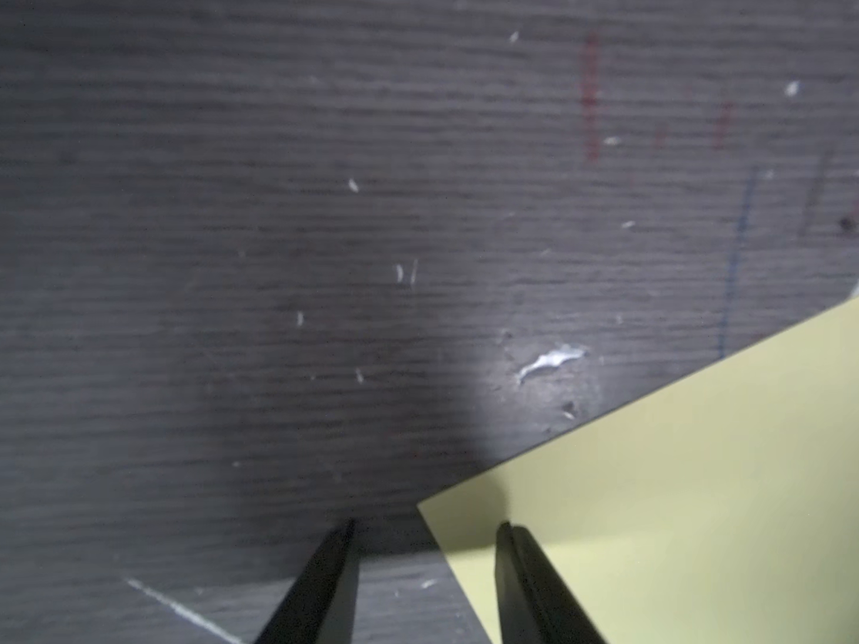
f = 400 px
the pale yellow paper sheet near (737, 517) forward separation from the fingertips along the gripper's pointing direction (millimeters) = 10
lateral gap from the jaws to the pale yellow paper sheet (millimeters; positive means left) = -85
